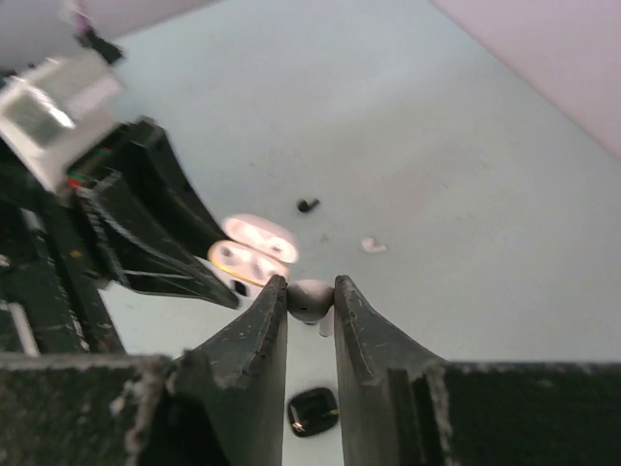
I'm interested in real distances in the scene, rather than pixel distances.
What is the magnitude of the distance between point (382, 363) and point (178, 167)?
0.758ft

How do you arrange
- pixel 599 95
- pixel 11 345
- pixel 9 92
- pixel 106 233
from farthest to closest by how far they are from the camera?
pixel 599 95, pixel 11 345, pixel 106 233, pixel 9 92

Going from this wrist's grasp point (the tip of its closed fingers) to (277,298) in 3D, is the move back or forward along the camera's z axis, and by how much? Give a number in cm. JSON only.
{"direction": "back", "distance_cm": 3.1}

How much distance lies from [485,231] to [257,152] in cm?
33.0

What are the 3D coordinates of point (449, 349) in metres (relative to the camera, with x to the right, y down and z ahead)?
(0.159, 0.133, 0.476)

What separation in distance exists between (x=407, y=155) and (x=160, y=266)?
42.6 centimetres

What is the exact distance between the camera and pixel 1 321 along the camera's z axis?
0.476 meters

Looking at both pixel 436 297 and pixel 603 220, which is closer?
pixel 436 297

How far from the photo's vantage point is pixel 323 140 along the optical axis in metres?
0.612

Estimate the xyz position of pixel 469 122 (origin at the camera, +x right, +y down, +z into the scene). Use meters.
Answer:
(0.242, -0.168, 0.634)

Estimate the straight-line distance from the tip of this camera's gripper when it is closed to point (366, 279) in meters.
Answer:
0.372

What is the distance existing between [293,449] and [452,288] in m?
0.259

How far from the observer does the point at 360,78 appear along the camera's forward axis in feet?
2.202

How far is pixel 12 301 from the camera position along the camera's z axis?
48.8 centimetres

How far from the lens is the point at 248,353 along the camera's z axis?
8.0 centimetres

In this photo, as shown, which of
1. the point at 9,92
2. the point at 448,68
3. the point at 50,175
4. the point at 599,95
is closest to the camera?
the point at 9,92

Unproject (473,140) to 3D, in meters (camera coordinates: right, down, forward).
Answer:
(0.243, -0.138, 0.618)

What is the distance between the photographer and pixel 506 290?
510mm

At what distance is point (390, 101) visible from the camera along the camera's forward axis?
650 millimetres

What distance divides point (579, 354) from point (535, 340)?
0.169 ft

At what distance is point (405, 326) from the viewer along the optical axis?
0.487m

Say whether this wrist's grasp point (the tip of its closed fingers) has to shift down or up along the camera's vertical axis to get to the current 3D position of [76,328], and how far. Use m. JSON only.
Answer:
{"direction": "down", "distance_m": 0.091}

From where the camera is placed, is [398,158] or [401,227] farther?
[398,158]

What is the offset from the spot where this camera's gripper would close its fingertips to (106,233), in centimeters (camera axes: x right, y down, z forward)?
(-12.0, -1.8, 9.6)

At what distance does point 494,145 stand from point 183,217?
1.652 feet

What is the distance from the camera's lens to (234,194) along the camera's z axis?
0.565 metres
